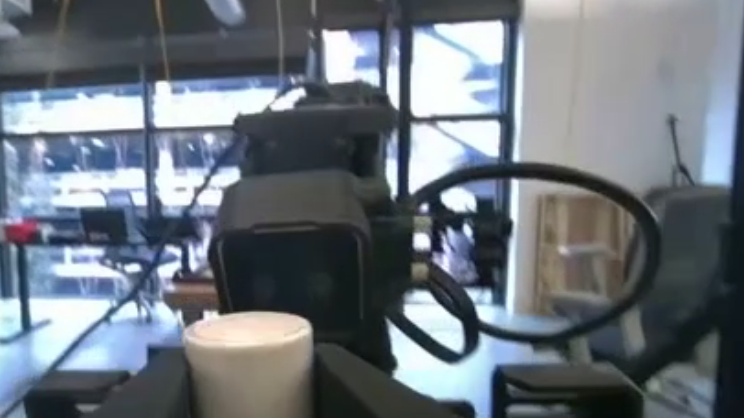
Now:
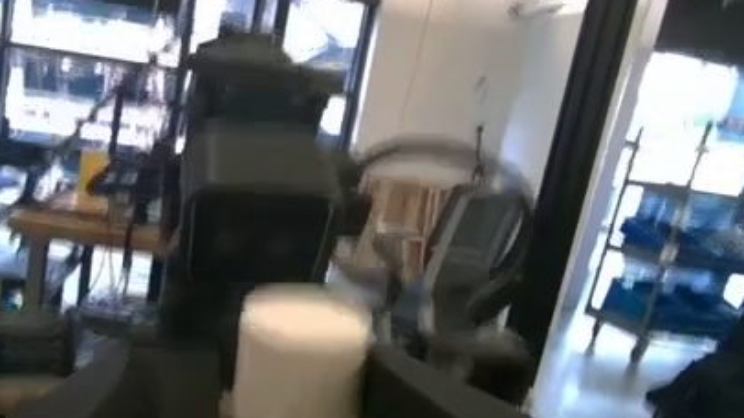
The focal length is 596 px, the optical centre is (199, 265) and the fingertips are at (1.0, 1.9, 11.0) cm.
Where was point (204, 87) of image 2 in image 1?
[254, 145]
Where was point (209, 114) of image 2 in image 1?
[259, 169]
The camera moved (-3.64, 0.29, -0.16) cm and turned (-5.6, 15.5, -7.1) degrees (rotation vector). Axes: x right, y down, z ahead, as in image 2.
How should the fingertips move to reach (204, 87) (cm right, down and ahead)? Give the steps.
In image 1: (254, 145)
Lens distortion: small
With the camera's turn undone = (254, 145) rotated by (5.6, -15.5, 7.1) degrees = (110, 79)
Parallax in x = 110 - 204 = -94 px
Pixels from centre = 110 - 199 = -89 px
Depth = (focal length * move right - pixels from centre * move ahead) / parallax = (596 * (-3.64) - (-89) * (-0.16)) / (-94) = (-2169.44 - 14.24) / (-94) = -2183.68 / (-94) = 23.2 cm
Right of the camera = (x - centre x) * depth / focal length = (204 - 199) * 23.2 / 596 = 0.2 cm
Down from the camera = (y - centre y) * depth / focal length = (87 - 265) * 23.2 / 596 = -6.9 cm
From the fingertips = (right, down, depth) - fingertips = (0.2, -6.9, 23.2) - (1.0, 1.9, 11.0) = (-0.8, -8.8, 12.2) cm
Would closing now pinch that exact spot? no
